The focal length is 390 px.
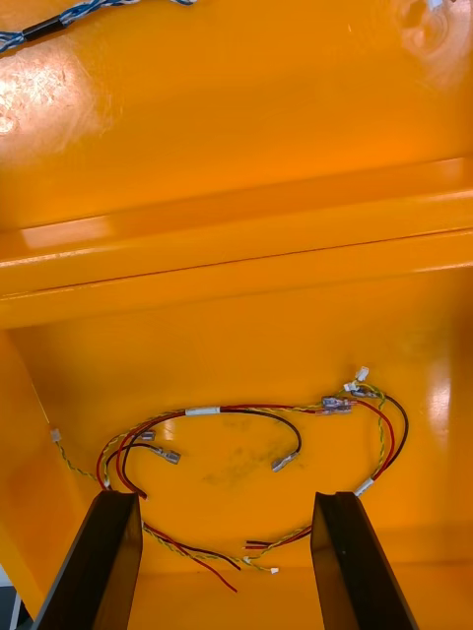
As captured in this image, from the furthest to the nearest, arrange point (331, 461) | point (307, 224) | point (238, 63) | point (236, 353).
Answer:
point (331, 461)
point (236, 353)
point (238, 63)
point (307, 224)

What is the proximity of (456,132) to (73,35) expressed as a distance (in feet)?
0.61

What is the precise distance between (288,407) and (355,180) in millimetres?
144

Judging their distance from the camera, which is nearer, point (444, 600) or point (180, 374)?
point (180, 374)

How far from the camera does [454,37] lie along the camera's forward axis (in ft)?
0.56

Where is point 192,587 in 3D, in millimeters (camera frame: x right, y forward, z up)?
(-30, 323, -229)

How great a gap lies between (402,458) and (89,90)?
29.3cm

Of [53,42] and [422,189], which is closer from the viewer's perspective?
[422,189]

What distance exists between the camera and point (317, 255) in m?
0.15

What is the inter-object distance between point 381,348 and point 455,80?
142 mm

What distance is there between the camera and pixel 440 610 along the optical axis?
0.926ft

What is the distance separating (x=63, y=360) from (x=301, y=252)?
177 mm

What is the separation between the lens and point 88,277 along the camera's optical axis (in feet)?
0.52

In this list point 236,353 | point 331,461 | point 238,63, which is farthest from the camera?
point 331,461

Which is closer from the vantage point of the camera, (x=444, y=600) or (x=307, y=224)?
(x=307, y=224)

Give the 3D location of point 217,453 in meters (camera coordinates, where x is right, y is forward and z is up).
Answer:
(-0.008, 0.274, -0.098)

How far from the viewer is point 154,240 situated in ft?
0.50

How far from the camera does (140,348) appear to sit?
0.24 meters

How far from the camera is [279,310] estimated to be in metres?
0.23

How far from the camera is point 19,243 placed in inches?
7.30

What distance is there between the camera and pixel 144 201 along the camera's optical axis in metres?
0.21

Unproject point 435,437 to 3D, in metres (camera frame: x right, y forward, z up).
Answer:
(0.139, 0.259, -0.083)

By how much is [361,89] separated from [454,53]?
1.66 inches
